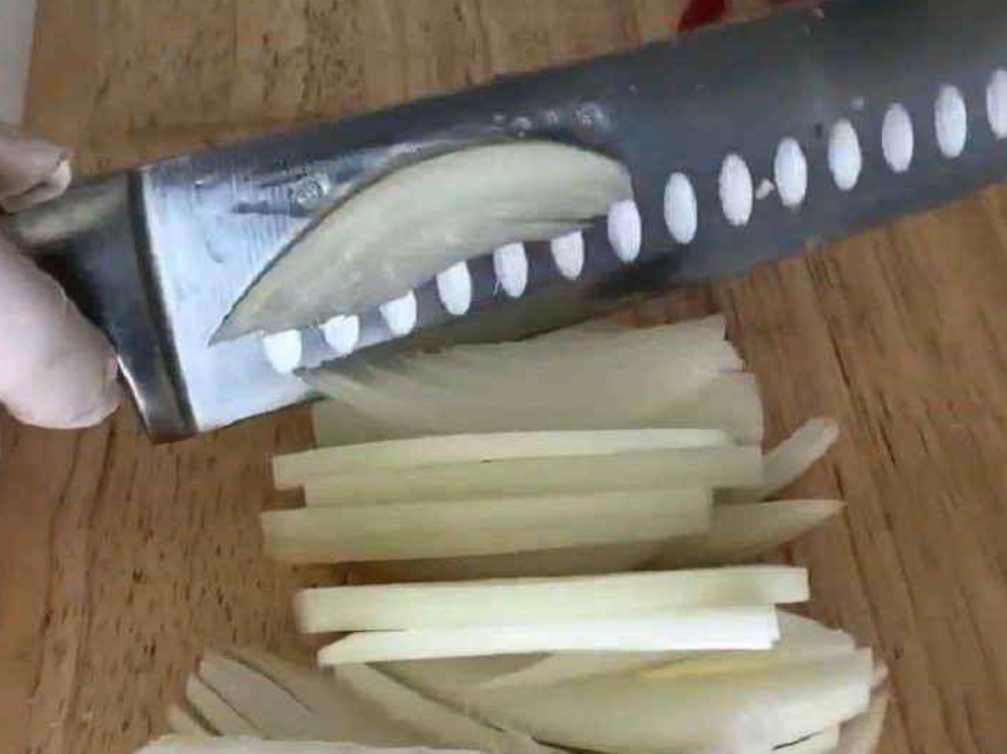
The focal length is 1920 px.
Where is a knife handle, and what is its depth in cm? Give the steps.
Pixel: (107, 283)
Edges: (61, 197), (184, 433)
Size in pixels = sqrt((184 - 61)^2 + (433 - 197)^2) = 266 px
True size: about 3.7 cm
Depth = focal length * true size / size in pixels = 1920 * 3.7 / 266 = 26.7 cm
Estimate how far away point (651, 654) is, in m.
0.28
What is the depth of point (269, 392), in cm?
28.7
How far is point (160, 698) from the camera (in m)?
0.28
